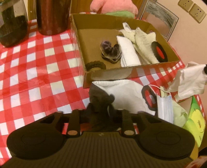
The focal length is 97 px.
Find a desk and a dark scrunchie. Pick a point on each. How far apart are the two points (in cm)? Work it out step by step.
Desk: at (36, 62), depth: about 19.8 cm
Dark scrunchie: at (111, 51), depth: about 22.2 cm
Gap in the image plane: about 18.7 cm
Depth gap = 22.2 - 19.8 = 2.4 cm
Total distance = sqrt(gap in the image plane^2 + depth gap^2) = sqrt(18.7^2 + 2.4^2) = 18.9 cm
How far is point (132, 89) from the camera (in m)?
0.212
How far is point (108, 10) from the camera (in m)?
0.260
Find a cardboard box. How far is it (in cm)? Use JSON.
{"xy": [166, 43], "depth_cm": 29.0}
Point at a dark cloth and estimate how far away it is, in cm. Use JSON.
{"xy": [99, 97], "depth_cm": 16.7}
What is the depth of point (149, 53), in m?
0.252
